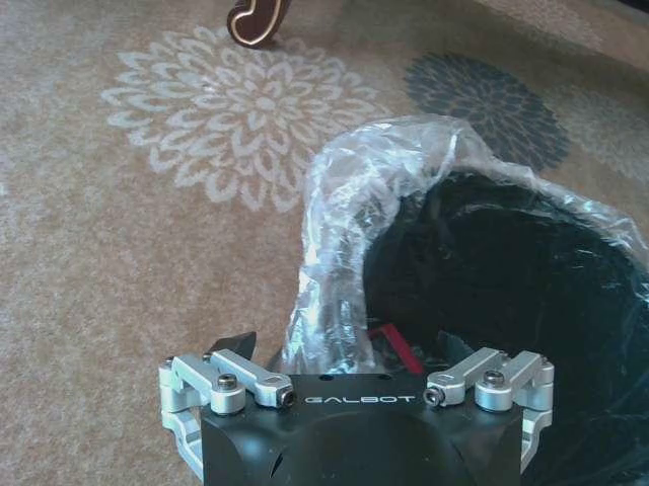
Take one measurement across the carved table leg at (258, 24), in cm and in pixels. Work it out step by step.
Real size ≈ 9.6 cm
Endpoints: (226, 24), (280, 24)
Size in the image = 280 − 226 = 54 px
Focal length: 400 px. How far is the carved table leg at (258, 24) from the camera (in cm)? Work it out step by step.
Depth = focal length × real size ÷ size in the image = 400 × 9.6 ÷ 54 = 71.1 cm
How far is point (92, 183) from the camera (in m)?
0.475
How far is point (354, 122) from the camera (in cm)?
68.2
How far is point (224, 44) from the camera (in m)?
0.703
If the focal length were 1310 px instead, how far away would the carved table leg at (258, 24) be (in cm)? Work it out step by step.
Depth = focal length × real size ÷ size in the image = 1310 × 9.6 ÷ 54 = 232.9 cm
